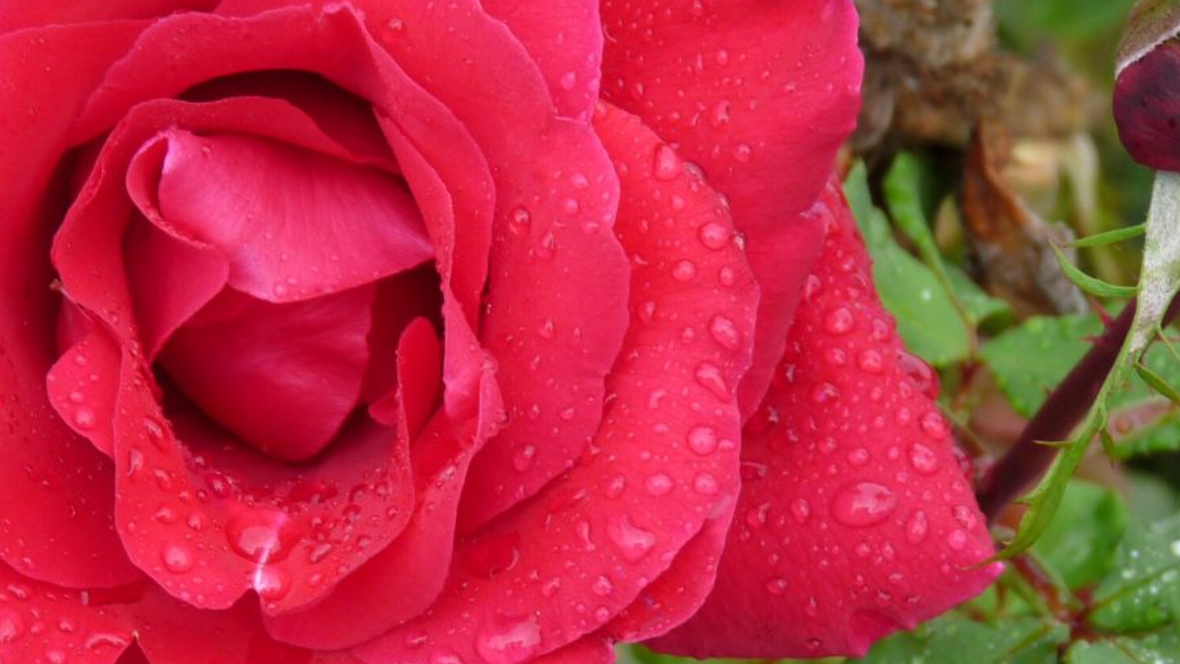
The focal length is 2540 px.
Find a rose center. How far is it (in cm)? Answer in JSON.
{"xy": [271, 282], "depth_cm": 19.8}
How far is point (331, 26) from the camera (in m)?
0.194
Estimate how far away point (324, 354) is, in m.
0.205
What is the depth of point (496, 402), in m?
0.190
